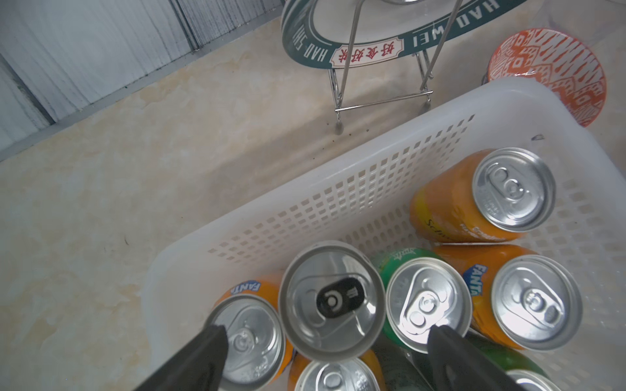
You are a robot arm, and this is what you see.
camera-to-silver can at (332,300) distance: 11 cm.
